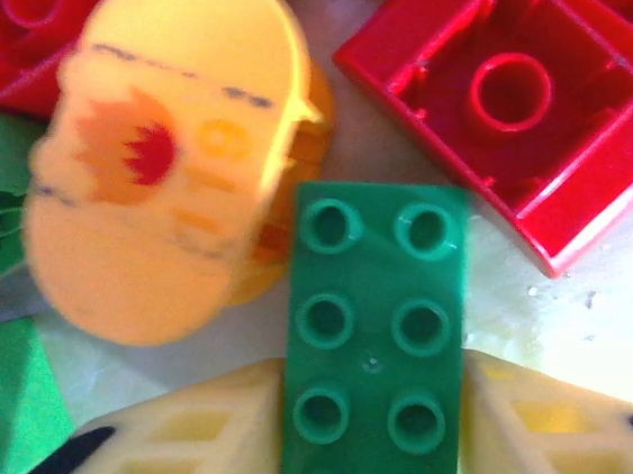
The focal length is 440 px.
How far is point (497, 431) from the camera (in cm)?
6.2
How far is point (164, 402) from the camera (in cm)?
7.1
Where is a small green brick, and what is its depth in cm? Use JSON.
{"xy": [373, 373], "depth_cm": 7.2}
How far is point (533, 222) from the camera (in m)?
0.072
